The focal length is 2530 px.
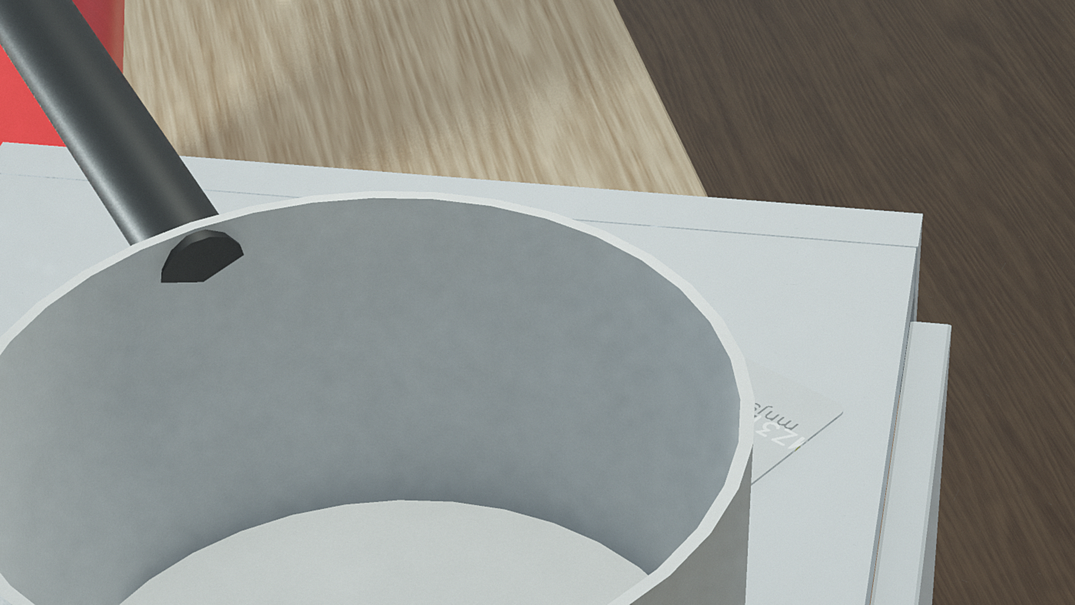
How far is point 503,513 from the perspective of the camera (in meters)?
0.644

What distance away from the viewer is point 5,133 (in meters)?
1.223

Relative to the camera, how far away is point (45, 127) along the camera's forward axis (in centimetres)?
122.4

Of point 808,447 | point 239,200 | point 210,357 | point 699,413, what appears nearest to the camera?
point 699,413

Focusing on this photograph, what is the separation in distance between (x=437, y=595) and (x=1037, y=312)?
6.005ft

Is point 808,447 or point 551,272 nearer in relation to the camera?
point 551,272

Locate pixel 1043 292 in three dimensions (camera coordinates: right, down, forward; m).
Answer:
(0.482, -0.009, 2.407)

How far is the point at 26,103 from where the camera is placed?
121.5 centimetres

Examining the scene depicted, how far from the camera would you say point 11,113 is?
3.993ft

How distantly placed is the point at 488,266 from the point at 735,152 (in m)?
2.044

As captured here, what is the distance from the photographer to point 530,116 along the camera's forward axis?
1.467 m

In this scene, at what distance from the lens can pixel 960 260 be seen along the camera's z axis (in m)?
2.456

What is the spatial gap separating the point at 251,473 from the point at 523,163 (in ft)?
2.635

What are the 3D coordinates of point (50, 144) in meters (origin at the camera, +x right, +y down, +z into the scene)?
(-0.237, -0.077, 1.229)

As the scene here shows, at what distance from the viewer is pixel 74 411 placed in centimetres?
58.6

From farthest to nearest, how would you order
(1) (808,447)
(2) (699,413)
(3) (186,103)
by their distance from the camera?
(3) (186,103) → (1) (808,447) → (2) (699,413)

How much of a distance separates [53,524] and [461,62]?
956mm

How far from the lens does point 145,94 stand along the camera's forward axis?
1.504 m

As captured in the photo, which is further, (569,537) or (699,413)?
(569,537)

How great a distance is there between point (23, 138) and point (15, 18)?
0.588 metres

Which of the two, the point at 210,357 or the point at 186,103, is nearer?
the point at 210,357

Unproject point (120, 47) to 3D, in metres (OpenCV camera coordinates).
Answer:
(-0.206, -0.126, 1.250)

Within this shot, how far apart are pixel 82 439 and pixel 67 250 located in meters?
0.176
